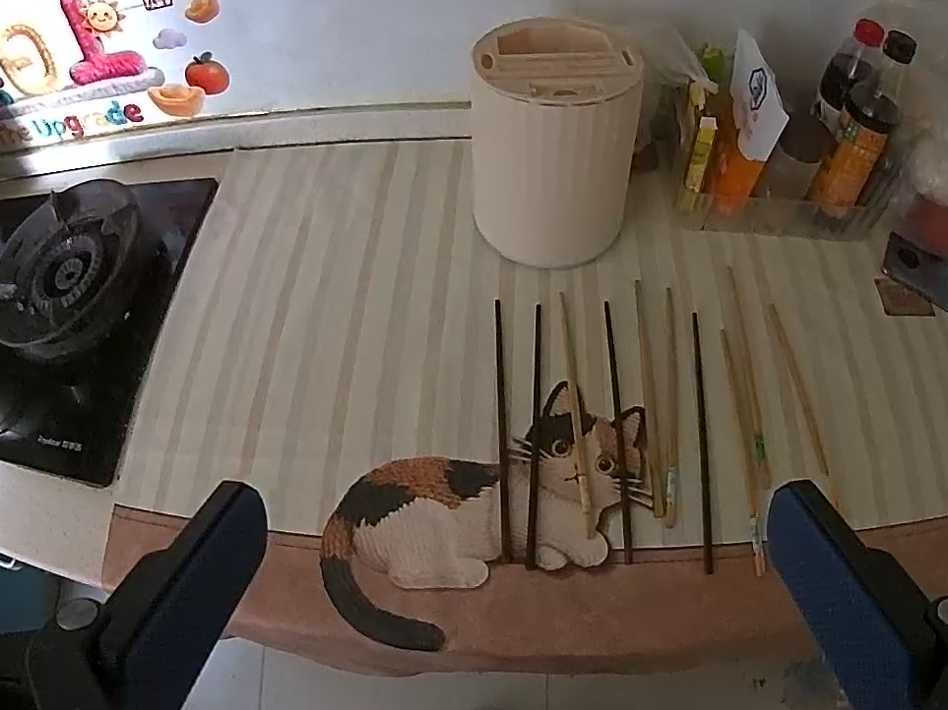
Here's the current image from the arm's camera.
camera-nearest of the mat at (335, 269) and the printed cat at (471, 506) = printed cat
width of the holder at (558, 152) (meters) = 0.132
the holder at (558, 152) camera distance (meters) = 0.442
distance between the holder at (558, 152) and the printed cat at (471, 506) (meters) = 0.273
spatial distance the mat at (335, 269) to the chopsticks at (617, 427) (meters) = 0.299
